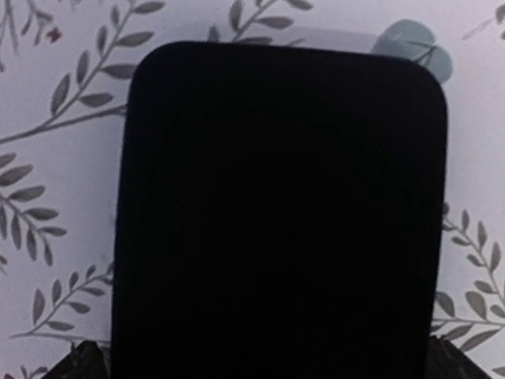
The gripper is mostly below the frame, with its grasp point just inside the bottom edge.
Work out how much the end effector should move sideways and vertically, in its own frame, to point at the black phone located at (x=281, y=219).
3 millimeters to the right, 35 millimeters up.
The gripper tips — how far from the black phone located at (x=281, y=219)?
37 millimeters.
